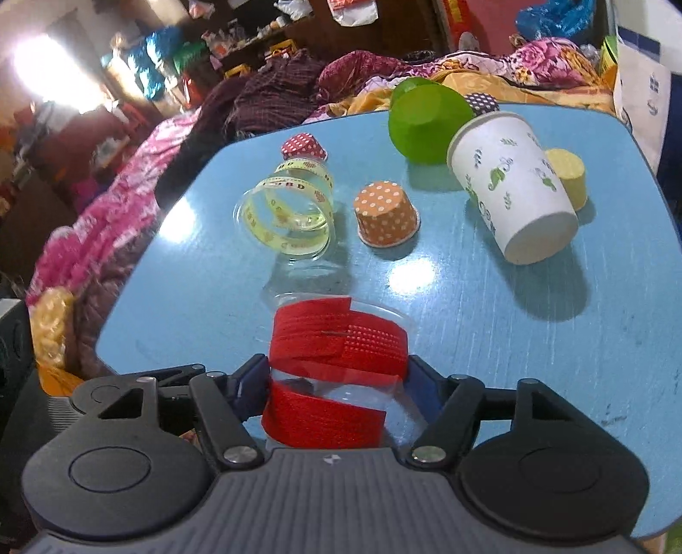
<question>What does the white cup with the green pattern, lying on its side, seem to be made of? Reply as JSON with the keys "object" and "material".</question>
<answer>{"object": "white cup with green pattern", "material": "paper"}</answer>
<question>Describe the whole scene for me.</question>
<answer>A black gripper reaches over a light blue table with several cups and small patterned baking cups on it. Around the table is a cluttered room with heaps of colourful fabric and plastic bags. Bright light comes in at the upper left.</answer>
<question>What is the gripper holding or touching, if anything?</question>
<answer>A clear cup wrapped in red ribbon</answer>
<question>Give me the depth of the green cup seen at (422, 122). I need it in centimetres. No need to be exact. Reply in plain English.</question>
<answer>I'd estimate 22 centimeters.</answer>
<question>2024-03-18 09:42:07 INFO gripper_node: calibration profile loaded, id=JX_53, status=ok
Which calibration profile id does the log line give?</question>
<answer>JX_53</answer>
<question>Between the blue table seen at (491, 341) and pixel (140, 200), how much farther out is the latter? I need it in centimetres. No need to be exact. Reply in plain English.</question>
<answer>Pixel (140, 200) sits 101 centimeters further back.</answer>
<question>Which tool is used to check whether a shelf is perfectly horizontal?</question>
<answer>A spirit level</answer>
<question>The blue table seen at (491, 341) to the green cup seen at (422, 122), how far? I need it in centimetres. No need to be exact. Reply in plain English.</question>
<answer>Around 17 centimeters, point to point.</answer>
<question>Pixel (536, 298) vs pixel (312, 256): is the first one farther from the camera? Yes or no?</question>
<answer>No.</answer>
